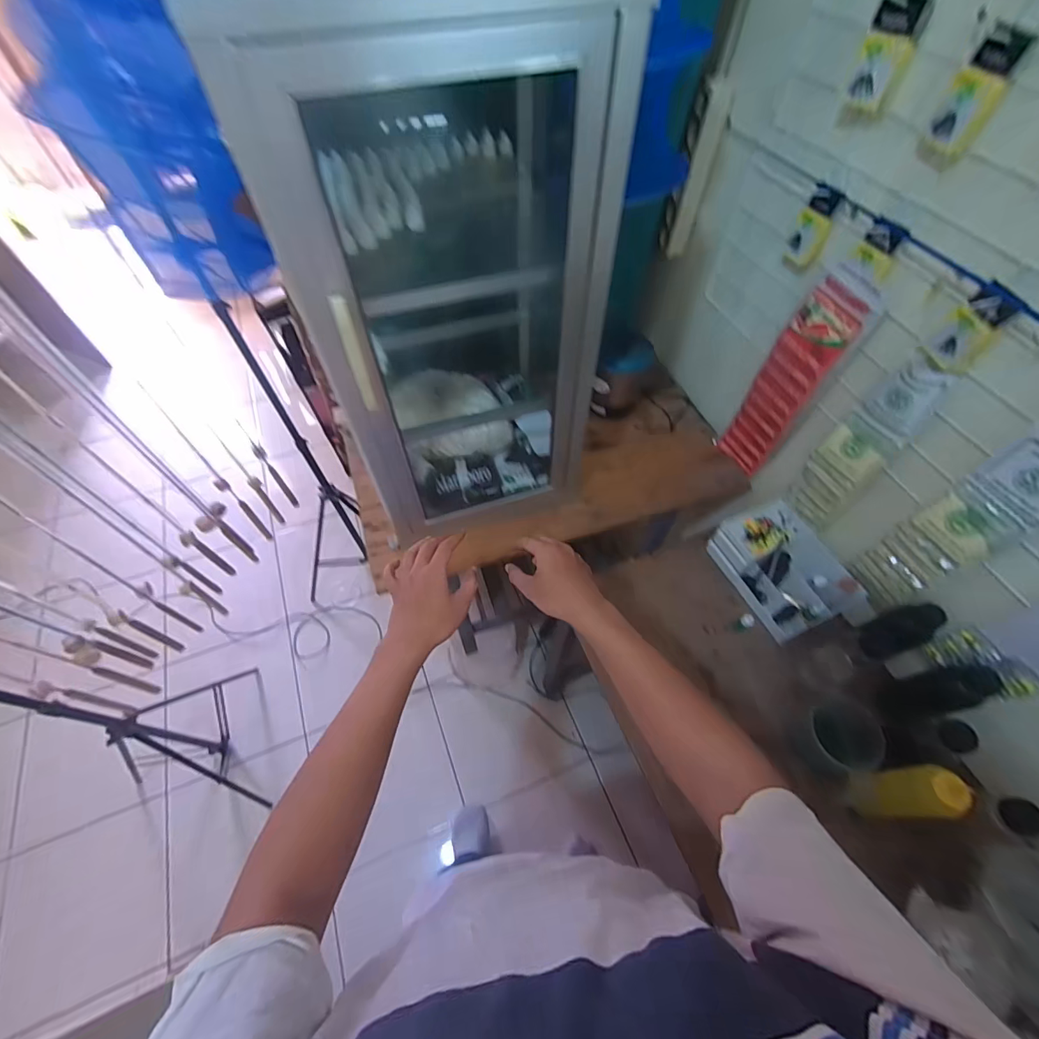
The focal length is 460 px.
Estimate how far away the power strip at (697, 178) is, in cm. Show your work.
Opposite edges: (724, 76), (666, 259)
Physical size ≈ 35.1 cm
Apparent size = √((724 - 666)² + (259 - 76)²) = 192 px
Distance = focal length × physical size / apparent size = 460 × 35.1 / 192 = 84.1 cm
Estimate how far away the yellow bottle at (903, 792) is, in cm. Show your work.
Opposite edges: (846, 791), (974, 793)
Physical size ≈ 17.5 cm
Apparent size = √((974 - 846)² + (793 - 791)²) = 128 px
Distance = focal length × physical size / apparent size = 460 × 17.5 / 128 = 62.9 cm
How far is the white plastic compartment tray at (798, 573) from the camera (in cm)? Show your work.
Opposite edges: (707, 543), (867, 614)
Physical size ≈ 32.8 cm
Apparent size = √((867 - 707)² + (614 - 543)²) = 175 px
Distance = focal length × physical size / apparent size = 460 × 32.8 / 175 = 86.2 cm
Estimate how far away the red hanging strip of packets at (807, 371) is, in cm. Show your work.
Opposite edges: (861, 277), (727, 457)
Physical size ≈ 38.9 cm
Apparent size = √((861 - 727)² + (457 - 277)²) = 224 px
Distance = focal length × physical size / apparent size = 460 × 38.9 / 224 = 79.9 cm
